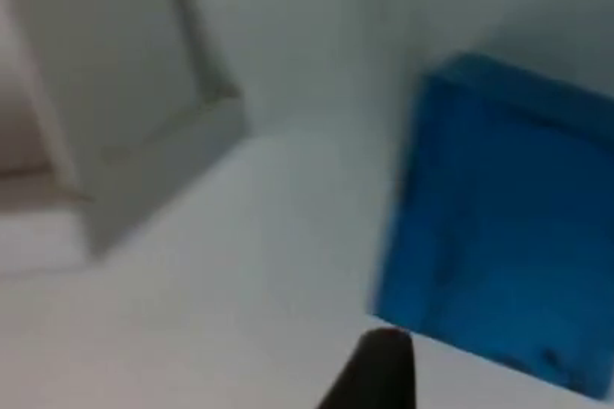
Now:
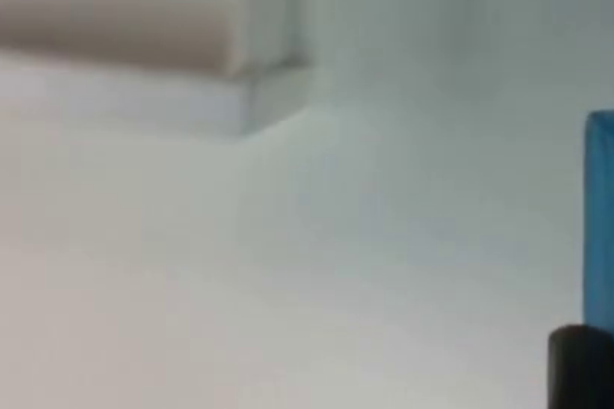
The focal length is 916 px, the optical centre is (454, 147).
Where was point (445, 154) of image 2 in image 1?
hidden
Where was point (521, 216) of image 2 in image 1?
hidden
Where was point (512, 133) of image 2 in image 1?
hidden
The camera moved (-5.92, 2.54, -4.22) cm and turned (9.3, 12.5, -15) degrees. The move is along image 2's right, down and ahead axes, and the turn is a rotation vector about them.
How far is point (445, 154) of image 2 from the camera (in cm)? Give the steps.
In image 1: hidden, so can't triangulate
Depth by eye: about 25.6 cm
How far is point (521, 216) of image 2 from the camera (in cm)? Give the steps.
In image 1: hidden, so can't triangulate
Depth by eye: about 25.6 cm
